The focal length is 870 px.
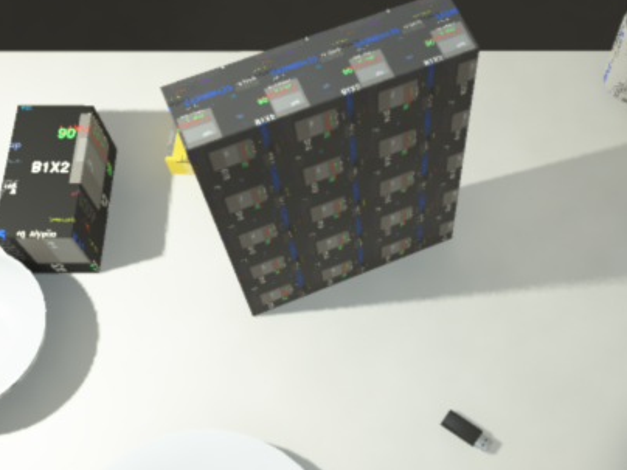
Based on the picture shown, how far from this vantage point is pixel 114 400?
76.9cm

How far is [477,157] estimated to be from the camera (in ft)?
2.788

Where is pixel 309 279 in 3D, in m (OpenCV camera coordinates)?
(-0.003, 0.040, 0.771)

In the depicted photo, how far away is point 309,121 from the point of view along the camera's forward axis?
0.565 meters

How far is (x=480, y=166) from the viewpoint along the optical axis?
845mm

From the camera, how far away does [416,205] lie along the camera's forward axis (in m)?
0.724

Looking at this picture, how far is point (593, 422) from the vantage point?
0.722 meters

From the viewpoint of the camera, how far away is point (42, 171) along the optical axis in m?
0.790

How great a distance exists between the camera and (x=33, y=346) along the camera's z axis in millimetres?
781

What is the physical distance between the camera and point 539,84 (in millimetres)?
883
